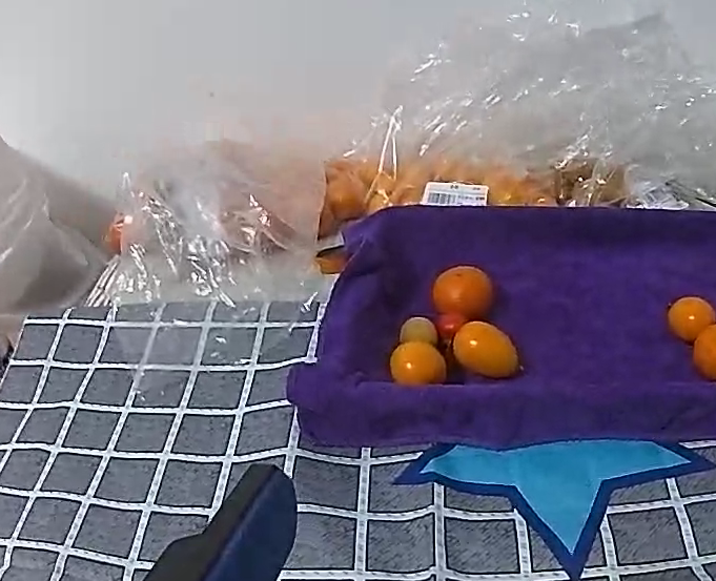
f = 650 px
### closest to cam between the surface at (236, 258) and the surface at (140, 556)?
The surface at (140, 556).

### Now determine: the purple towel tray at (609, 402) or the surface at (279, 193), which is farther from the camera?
The surface at (279, 193).

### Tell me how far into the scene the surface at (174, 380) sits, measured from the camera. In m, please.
0.433 meters.

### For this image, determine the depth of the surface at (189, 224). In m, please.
0.505 meters.

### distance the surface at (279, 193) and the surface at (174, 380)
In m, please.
0.173 meters.

